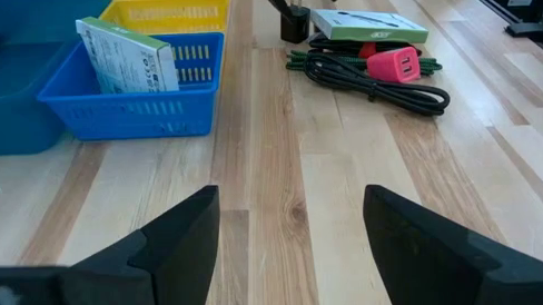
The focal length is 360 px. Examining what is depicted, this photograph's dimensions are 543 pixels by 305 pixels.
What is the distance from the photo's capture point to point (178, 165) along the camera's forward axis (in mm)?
315

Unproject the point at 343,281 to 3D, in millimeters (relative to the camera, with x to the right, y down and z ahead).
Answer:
(46, 83, 237)

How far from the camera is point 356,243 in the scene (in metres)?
0.257

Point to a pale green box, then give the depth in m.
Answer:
(127,56), 0.312 m

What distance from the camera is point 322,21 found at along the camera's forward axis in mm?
424

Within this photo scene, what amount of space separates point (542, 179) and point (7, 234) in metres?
0.422

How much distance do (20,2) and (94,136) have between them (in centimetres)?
28.3

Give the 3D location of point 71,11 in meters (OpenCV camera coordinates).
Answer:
(-0.268, -0.189, 0.467)

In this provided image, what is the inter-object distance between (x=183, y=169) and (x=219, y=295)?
119mm

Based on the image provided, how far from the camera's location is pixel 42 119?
0.309 m

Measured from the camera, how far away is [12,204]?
0.934ft

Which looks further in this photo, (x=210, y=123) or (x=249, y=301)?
(x=210, y=123)

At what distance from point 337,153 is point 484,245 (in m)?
0.256

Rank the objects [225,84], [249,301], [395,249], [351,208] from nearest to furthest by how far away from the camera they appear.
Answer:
[395,249]
[249,301]
[351,208]
[225,84]

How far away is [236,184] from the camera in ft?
0.980

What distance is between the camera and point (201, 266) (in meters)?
0.086

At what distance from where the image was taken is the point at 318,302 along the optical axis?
22.7 cm

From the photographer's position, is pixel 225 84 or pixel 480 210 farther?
pixel 225 84
